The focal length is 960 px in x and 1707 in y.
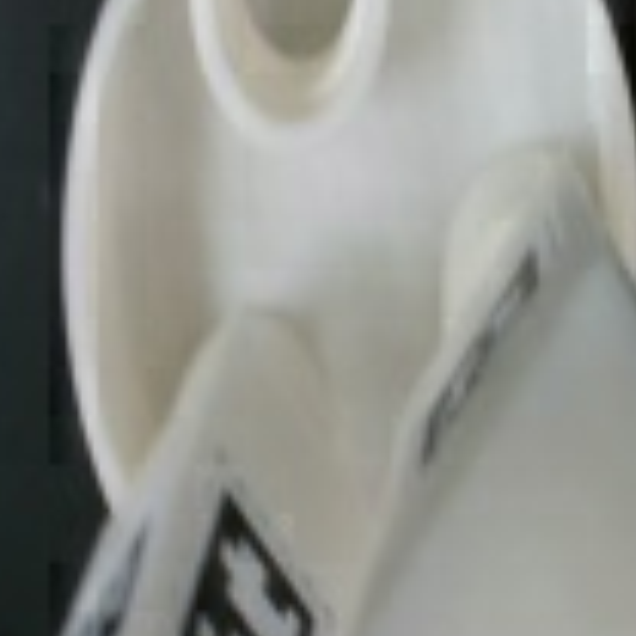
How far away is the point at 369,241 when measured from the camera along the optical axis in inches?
7.38

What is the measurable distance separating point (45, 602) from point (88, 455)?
0.077ft

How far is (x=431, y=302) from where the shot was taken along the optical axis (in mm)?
189

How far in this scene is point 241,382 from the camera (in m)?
0.166

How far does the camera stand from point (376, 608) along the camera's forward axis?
102 mm

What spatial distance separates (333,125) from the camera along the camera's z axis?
0.162m

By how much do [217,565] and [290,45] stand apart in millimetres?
62

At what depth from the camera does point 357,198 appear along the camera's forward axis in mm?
186

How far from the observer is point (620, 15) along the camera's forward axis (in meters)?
0.184

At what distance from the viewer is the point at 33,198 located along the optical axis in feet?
0.660

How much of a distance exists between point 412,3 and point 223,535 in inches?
2.62

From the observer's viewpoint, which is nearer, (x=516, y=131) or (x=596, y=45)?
(x=596, y=45)

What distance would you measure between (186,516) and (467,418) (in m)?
0.053

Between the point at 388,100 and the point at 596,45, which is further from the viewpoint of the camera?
the point at 388,100

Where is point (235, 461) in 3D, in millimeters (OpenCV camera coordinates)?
(-13, 13, 157)

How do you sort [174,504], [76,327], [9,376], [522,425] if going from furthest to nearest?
1. [9,376]
2. [76,327]
3. [174,504]
4. [522,425]

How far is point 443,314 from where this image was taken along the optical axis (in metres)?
0.186

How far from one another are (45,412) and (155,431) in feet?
0.121

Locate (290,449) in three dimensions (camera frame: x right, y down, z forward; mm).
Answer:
(-5, 13, 169)

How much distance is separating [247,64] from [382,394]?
0.160 feet

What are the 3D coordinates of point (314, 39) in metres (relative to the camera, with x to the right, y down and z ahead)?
(-0.001, -0.030, 0.182)

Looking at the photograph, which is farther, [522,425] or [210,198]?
[210,198]

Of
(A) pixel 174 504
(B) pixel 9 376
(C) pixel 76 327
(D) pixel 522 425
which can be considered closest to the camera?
(D) pixel 522 425
